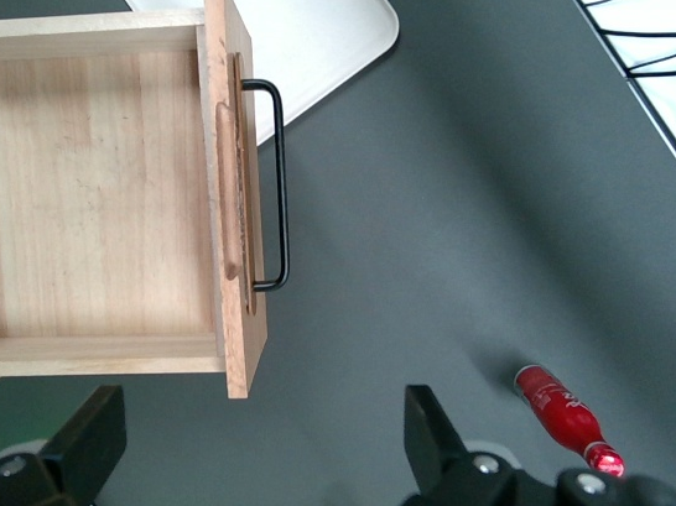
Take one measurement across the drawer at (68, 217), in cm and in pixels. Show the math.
Real size ≈ 29.0 cm
Edges: (57, 17), (77, 374)
Size in pixels = sqrt((77 - 57)^2 + (374 - 17)^2) = 358 px
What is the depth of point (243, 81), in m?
0.371
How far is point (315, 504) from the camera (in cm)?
69.1
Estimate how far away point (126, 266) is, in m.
0.456
